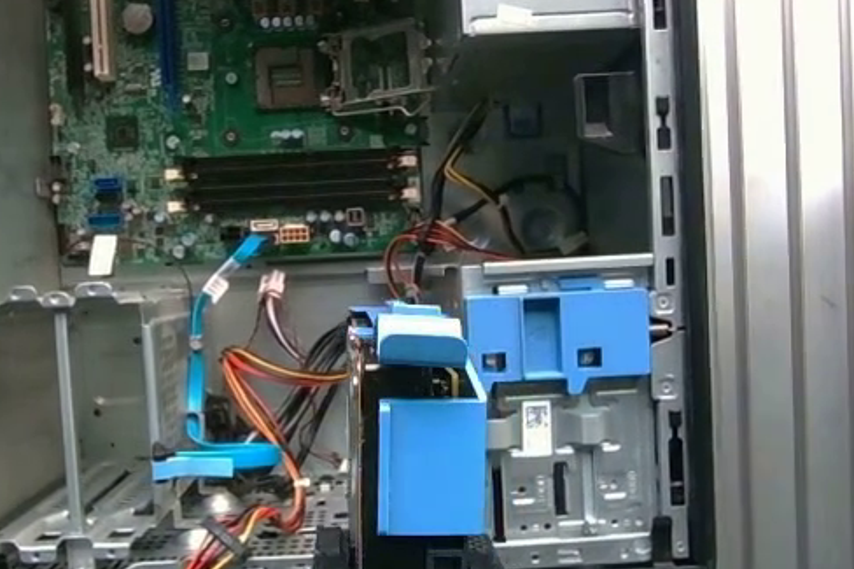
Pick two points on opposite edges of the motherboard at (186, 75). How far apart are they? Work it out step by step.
True size ≈ 24.6 cm
Edges: (49, 78), (425, 70)
Size in pixels = sqrt((425 - 49)^2 + (78 - 70)^2) = 376 px
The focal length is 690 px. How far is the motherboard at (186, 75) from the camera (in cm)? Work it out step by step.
Distance = focal length * true size / size in pixels = 690 * 24.6 / 376 = 45.1 cm
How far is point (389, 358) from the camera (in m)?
0.13
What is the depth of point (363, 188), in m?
0.45
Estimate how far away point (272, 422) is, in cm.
40.2
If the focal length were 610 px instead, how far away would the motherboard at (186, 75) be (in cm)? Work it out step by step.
Distance = focal length * true size / size in pixels = 610 * 24.6 / 376 = 39.9 cm
